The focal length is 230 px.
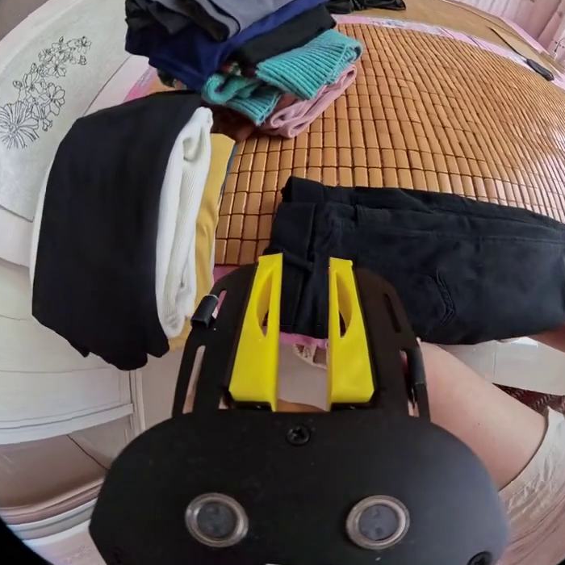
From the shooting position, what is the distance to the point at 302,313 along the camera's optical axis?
0.282 meters

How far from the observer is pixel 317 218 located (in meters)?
0.297

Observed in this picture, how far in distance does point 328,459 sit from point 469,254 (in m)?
0.338

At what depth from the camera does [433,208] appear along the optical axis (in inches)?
11.03

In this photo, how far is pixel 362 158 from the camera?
13.08 inches

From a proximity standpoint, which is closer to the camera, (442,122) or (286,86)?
(286,86)

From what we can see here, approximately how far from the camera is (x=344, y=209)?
29.7 cm

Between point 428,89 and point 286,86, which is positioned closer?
point 286,86

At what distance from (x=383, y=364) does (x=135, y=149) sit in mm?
296

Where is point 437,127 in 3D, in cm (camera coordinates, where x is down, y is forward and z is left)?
(-30.5, 31.6, -30.8)

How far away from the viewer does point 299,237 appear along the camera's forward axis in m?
0.293

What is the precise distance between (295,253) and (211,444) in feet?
0.840

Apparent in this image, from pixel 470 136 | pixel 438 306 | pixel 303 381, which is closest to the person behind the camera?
pixel 438 306

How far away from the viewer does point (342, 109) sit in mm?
362

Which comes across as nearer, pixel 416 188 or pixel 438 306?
pixel 438 306

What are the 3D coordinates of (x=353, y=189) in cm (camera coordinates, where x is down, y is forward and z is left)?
(-13.9, 31.0, -10.5)

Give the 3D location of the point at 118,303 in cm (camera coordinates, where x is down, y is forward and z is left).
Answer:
(2.4, 19.5, 16.3)

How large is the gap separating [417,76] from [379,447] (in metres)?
0.698

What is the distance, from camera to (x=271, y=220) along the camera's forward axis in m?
0.348

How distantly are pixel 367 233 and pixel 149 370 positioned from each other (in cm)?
117.5

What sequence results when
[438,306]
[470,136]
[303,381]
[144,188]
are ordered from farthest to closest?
[303,381], [470,136], [438,306], [144,188]

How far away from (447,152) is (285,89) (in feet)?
1.032

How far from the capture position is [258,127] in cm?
35.8
